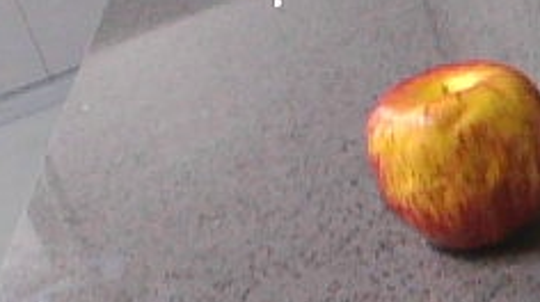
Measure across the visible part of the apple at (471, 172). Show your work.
Physical span ≈ 7.4 cm
Endpoints: (436, 67), (494, 240)
Span in pixels = √((494 − 436)² + (240 − 67)²) = 182 px
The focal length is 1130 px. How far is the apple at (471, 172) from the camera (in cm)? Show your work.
Depth = focal length × physical span / span in pixels = 1130 × 7.4 / 182 = 45.9 cm
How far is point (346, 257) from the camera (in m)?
0.484
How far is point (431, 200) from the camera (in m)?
0.432
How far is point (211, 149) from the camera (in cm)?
67.6
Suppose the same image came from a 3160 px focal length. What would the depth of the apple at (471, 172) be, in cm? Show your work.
Depth = focal length × physical span / span in pixels = 3160 × 7.4 / 182 = 128.5 cm
